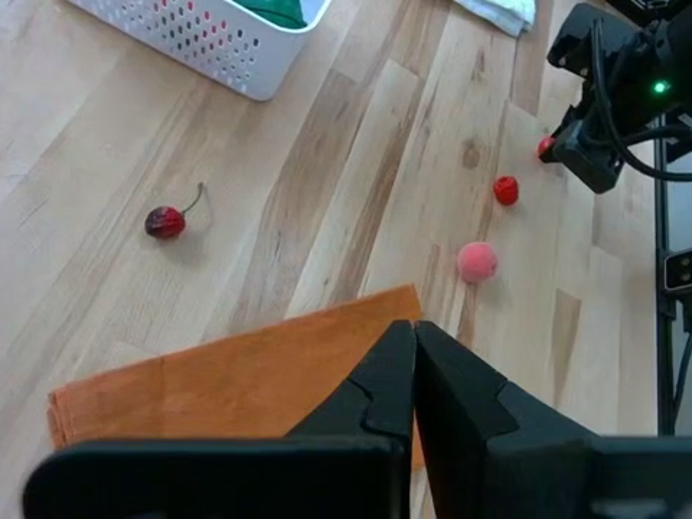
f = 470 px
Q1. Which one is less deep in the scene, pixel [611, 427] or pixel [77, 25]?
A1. pixel [77, 25]

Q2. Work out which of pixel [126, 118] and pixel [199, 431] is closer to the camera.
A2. pixel [199, 431]

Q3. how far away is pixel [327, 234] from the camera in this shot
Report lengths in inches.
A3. 13.9 inches

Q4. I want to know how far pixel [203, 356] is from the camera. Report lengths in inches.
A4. 11.3 inches

